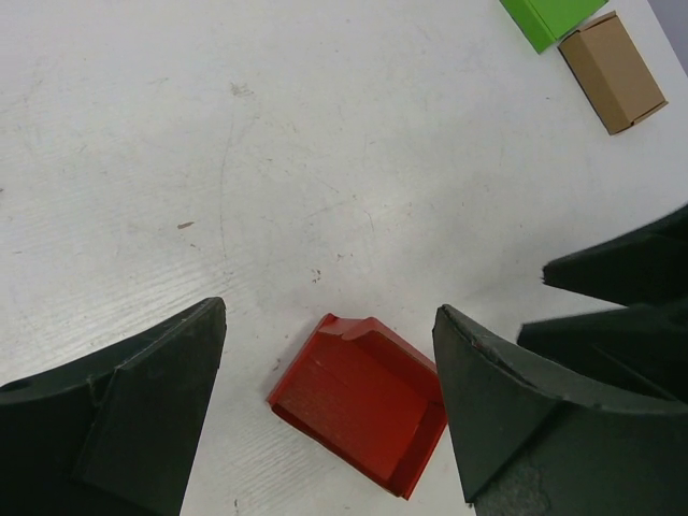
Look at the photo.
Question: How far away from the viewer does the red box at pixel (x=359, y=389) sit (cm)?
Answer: 35 centimetres, roughly.

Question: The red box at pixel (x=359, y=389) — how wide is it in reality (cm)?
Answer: Roughly 14 centimetres.

